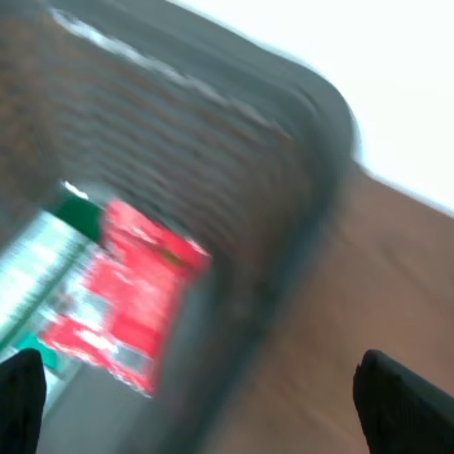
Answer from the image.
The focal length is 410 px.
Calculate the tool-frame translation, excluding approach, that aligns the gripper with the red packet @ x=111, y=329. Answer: left 8 cm, down 20 cm
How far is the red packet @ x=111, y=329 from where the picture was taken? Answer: roughly 41 cm
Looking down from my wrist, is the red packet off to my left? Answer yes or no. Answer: yes
